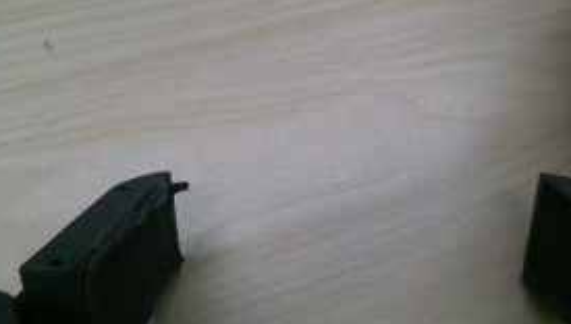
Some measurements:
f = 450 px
Input: From where this photo was taken, how far away is the spot at (445, 121)?
Output: Around 0.119 m
Input: The spot at (459, 229) — depth?
Output: Around 0.103 m
Input: What's the z-distance of the spot at (98, 312) from the camera?
Output: Around 0.066 m
Input: Is the spot at (478, 152) in front of the spot at (540, 30), as seen from the camera? True or false?
Output: True
Input: Tell me the distance from the viewpoint to the spot at (44, 144).
Output: Around 0.123 m
Input: What's the distance from my viewpoint to the spot at (179, 50)?
Output: Around 0.137 m
